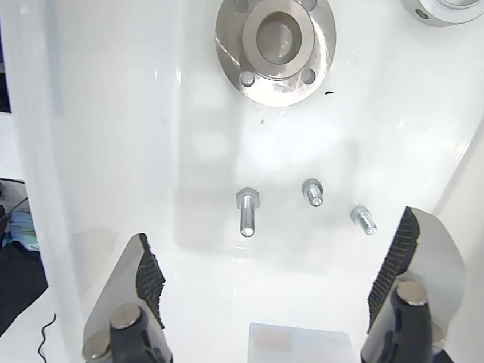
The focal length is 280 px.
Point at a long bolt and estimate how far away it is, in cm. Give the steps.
Pixel: (247, 211)
Opposite edges: (248, 187), (248, 237)
Size in pixels = 237 - 187 = 50 px
Physical size ≈ 3.1 cm
Distance = focal length * physical size / size in pixels = 280 * 3.1 / 50 = 17.4 cm
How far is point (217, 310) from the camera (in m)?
0.222
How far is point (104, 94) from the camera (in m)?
0.140
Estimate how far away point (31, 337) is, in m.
1.230
